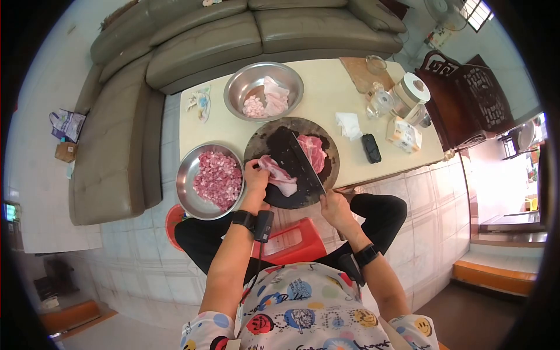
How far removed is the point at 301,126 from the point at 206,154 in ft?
1.166

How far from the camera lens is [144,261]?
98.8 centimetres

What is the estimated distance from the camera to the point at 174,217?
2.964 ft

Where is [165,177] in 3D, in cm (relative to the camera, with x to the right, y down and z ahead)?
(-82.6, -5.4, 112.4)

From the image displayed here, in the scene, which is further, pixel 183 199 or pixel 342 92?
pixel 342 92

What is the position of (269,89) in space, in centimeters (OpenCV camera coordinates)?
(-3.6, -38.3, 64.7)

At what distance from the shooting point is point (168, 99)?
4.163ft

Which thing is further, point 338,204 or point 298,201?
point 298,201

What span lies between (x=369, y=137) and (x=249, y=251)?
0.576 metres

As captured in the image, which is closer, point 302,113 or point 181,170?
point 181,170

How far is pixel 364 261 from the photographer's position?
349mm

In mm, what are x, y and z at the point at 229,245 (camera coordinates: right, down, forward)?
(-100, 123, 340)

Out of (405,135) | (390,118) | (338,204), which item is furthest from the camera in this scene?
(390,118)

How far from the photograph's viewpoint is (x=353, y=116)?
63.6 centimetres

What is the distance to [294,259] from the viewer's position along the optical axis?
1.820 ft

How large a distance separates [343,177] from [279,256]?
0.364 metres

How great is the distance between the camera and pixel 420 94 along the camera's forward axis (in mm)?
458

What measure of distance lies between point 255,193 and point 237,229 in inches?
4.37

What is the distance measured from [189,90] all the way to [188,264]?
1.056 m

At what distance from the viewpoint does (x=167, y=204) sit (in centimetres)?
112.3

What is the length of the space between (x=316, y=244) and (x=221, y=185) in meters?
0.381

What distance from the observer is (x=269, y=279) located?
39.9 cm

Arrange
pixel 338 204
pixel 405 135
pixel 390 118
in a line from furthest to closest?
pixel 390 118 → pixel 405 135 → pixel 338 204
